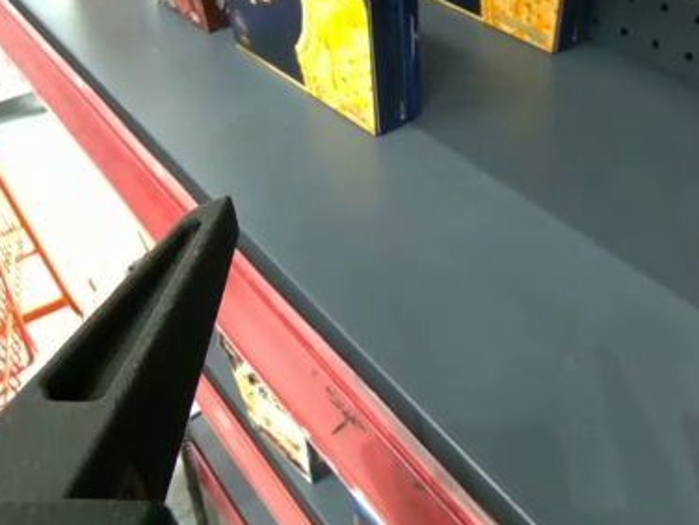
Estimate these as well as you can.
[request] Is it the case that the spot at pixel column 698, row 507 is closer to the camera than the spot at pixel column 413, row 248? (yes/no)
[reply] yes
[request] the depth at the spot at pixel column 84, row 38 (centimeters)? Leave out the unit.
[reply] 49.0
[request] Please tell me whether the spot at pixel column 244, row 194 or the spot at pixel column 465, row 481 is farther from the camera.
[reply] spot at pixel column 244, row 194
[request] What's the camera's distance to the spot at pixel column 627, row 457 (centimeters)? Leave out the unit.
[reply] 22.4
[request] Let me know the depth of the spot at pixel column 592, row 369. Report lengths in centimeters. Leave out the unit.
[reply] 24.6
